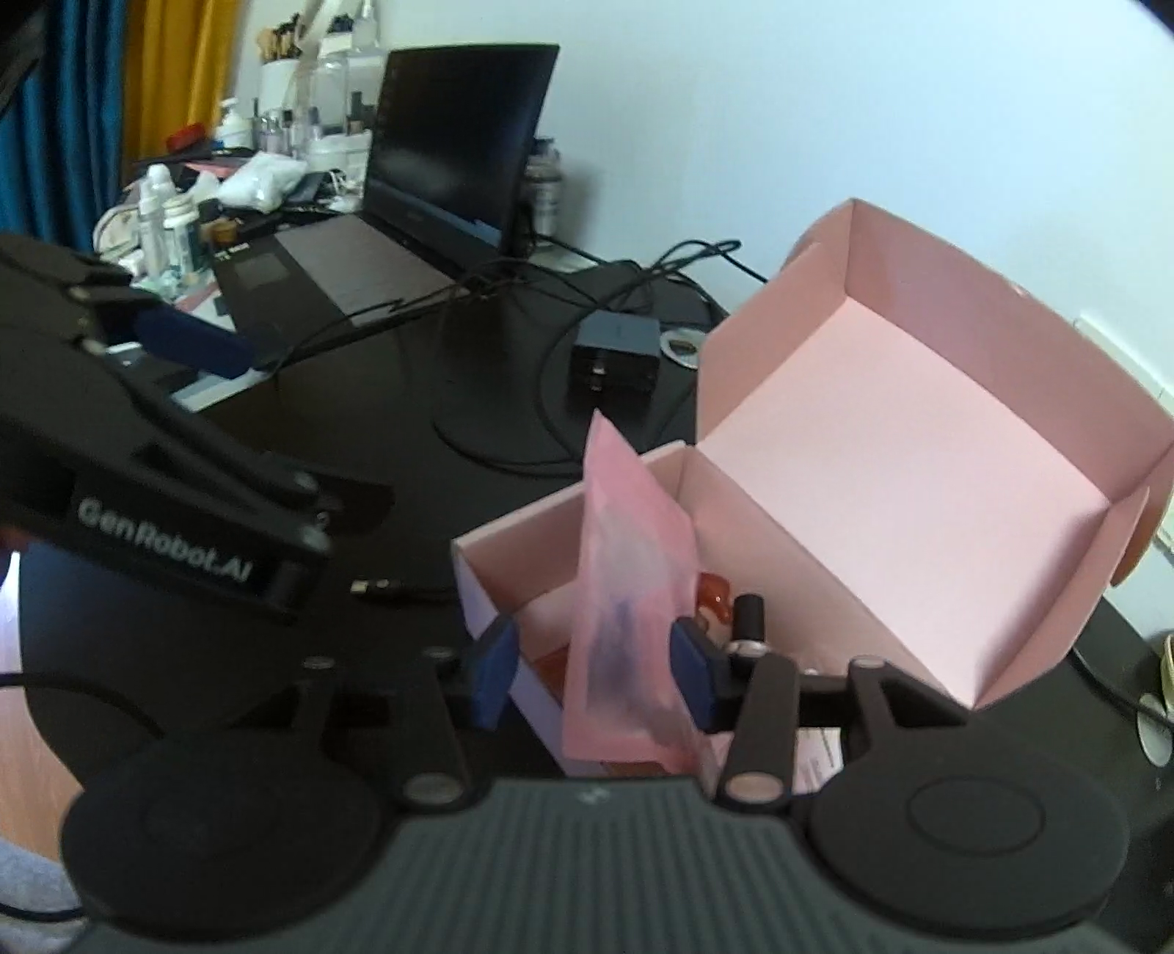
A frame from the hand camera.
[request] Viewing this photo on a small screen that starts at the top and scrolls down, which of the laptop or the dark charger comes into view first?
[reply] the laptop
[request] If only the left half of the picture were kept, would the part of the pink cardboard box at x=931, y=475 be cropped out?
[reply] yes
[request] In OpenGL-style texture coordinates with v = 0 at the bottom of the image, which has the smaller v, the dark charger or the laptop?
[reply] the dark charger
